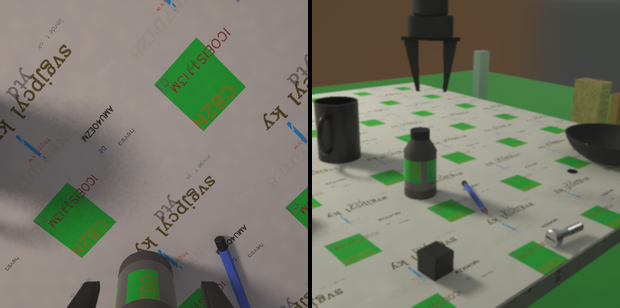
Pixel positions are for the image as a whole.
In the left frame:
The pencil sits 0.277 m from the camera.
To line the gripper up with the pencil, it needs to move 0.075 m to the right.
